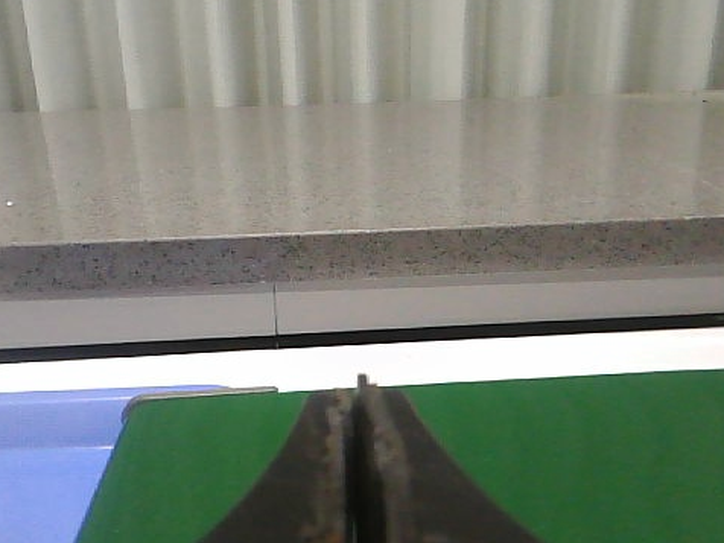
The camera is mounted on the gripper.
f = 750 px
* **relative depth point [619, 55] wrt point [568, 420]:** 0.682 m
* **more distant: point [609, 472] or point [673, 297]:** point [673, 297]
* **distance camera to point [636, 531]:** 0.297 m
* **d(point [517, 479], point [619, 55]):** 0.870 m
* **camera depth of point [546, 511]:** 0.307 m
